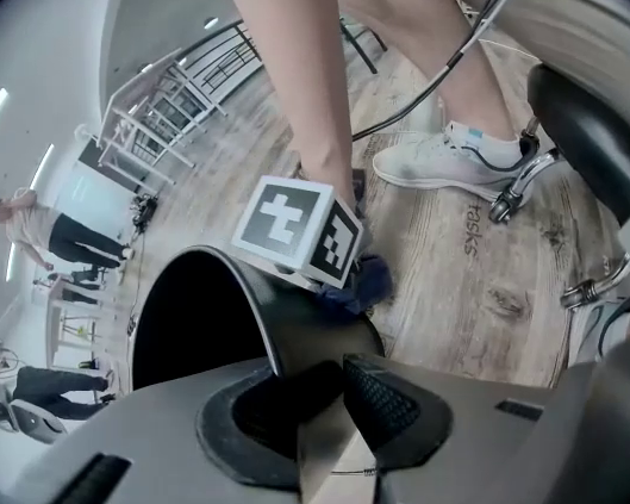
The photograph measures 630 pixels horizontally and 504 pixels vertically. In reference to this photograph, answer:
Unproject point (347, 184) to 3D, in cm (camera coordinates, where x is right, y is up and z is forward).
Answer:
(3.1, 6.8, 17.2)

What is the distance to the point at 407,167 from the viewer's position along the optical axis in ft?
1.00

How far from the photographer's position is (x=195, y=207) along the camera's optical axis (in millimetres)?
811

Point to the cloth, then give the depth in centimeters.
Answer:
[365,280], 25.4 centimeters

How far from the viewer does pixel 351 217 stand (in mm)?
149

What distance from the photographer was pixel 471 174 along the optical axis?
232 millimetres

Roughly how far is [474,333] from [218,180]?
3.401 ft

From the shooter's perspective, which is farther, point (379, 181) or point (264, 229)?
point (379, 181)

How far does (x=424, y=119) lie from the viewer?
0.39m

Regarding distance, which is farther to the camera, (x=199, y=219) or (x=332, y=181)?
(x=199, y=219)

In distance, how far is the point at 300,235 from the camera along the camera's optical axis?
120 mm

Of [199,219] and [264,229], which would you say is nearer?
[264,229]

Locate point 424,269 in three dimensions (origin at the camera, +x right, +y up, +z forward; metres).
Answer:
(0.183, -0.028, 0.270)

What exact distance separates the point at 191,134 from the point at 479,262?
3272mm

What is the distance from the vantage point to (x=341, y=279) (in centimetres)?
15.7

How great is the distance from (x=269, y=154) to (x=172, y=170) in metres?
1.88

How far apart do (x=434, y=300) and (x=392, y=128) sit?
1.507 ft

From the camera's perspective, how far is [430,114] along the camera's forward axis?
38.7 cm
